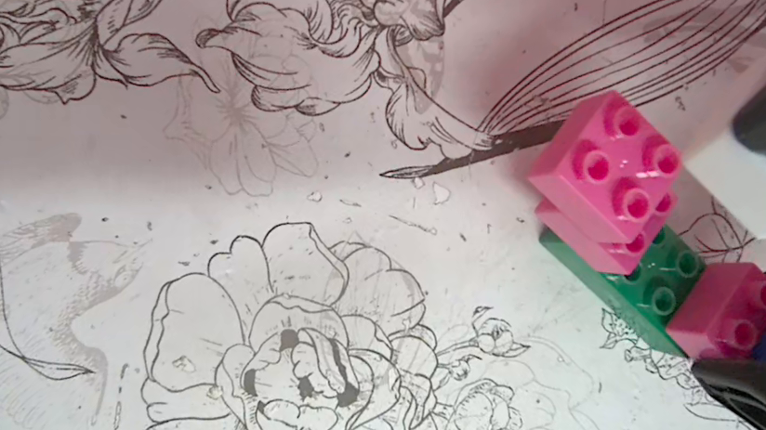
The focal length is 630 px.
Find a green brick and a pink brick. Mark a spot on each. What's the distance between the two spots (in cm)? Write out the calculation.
Green brick: at (650, 293), depth ~ 22.2 cm
Pink brick: at (718, 323), depth ~ 20.6 cm
Offset in the image plane ~ 1.6 cm
Depth offset = 22.2 - 20.6 = 1.6 cm
Total distance = sqrt(offset in the image plane**2 + depth offset**2) = sqrt(1.6**2 + 1.6**2) = 2.3 cm
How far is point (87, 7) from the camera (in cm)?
21.8
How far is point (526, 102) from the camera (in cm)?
24.5
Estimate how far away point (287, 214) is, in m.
0.225
